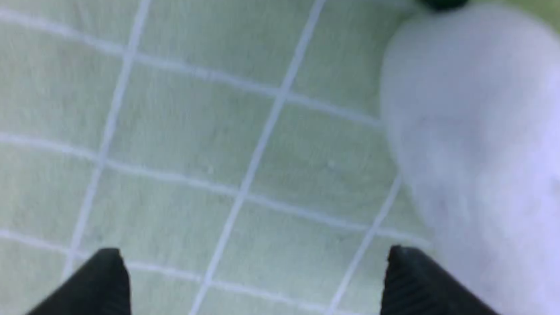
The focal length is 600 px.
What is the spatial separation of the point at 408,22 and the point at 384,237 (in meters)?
0.076

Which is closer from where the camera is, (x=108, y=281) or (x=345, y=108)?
(x=108, y=281)

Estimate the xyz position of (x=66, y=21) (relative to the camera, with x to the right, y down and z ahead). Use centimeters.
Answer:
(-6.2, -3.9, 17.2)

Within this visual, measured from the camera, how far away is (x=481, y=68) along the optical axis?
14.6cm

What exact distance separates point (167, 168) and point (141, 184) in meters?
0.011

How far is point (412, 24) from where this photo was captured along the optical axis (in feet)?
0.569

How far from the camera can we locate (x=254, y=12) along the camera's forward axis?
0.176m

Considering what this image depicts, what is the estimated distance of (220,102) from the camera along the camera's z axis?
187 millimetres

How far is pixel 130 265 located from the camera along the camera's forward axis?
212mm

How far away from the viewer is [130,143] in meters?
0.190

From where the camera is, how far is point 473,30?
0.495ft

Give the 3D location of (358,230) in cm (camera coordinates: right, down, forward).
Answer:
(2.7, 2.5, 21.2)

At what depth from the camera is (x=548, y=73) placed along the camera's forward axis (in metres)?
0.145

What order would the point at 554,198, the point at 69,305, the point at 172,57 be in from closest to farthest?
the point at 69,305
the point at 554,198
the point at 172,57

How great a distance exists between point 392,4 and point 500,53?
0.043m

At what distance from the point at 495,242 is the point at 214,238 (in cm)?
9.2

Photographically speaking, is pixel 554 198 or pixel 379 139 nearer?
pixel 554 198

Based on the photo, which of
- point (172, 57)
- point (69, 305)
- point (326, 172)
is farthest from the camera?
point (326, 172)

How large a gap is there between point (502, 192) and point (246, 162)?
0.260ft

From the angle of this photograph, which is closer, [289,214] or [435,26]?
[435,26]

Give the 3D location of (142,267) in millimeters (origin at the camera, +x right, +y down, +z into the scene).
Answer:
(-49, 39, 213)

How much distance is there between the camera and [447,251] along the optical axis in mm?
178

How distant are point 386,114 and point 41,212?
117mm
